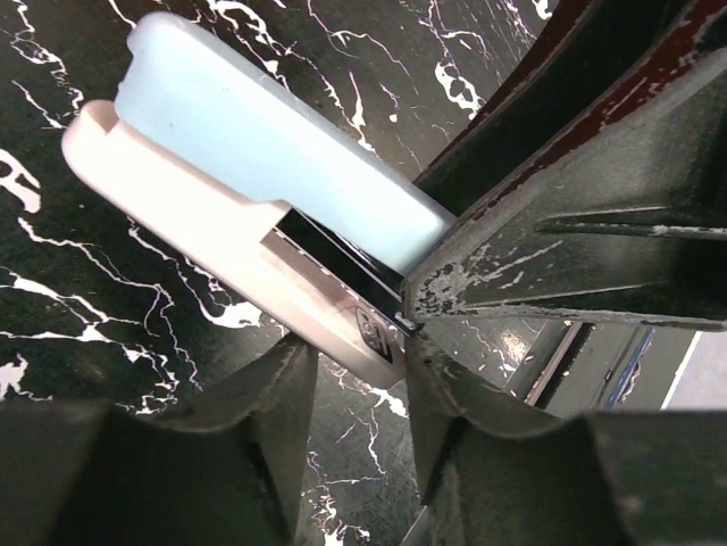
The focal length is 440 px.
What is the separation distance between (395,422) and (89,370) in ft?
0.571

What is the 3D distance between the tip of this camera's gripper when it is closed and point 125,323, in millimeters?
130

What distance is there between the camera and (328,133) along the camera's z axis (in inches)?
3.63

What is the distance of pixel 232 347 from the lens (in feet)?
0.774

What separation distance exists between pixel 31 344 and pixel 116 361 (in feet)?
0.115

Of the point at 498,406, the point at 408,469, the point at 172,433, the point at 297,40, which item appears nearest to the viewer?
the point at 172,433

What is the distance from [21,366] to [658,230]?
0.796 ft

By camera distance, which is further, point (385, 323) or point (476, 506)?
point (385, 323)

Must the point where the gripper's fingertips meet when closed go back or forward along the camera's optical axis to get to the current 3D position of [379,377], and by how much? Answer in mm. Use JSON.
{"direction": "back", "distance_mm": 19}

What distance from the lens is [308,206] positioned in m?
0.099

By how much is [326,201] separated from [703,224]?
0.282ft

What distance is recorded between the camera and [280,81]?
25.4cm

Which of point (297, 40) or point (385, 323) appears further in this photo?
point (297, 40)

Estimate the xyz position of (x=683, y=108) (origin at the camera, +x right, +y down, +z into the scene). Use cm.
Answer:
(6.4, -3.4, 8.8)

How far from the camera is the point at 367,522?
0.269 metres

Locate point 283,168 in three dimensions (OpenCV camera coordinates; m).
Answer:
(-0.017, -0.023, 0.094)

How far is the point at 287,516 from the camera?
0.299 feet

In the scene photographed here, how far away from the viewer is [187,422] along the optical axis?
0.228ft

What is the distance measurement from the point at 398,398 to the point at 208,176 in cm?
21.6

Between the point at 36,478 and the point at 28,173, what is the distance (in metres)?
0.218

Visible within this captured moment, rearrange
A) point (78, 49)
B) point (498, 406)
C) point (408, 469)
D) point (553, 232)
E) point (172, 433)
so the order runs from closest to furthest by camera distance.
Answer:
point (172, 433)
point (498, 406)
point (553, 232)
point (78, 49)
point (408, 469)

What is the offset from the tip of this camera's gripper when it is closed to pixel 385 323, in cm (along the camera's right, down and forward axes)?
(0.8, -0.6, -1.8)

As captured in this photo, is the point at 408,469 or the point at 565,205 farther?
the point at 408,469

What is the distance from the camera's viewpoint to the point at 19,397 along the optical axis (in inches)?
7.58

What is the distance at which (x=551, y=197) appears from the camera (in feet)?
0.318

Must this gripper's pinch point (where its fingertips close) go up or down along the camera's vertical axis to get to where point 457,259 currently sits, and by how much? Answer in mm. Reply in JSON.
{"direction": "up", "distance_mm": 23}

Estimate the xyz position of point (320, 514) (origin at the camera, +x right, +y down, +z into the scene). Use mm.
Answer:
(-26, 138, 255)
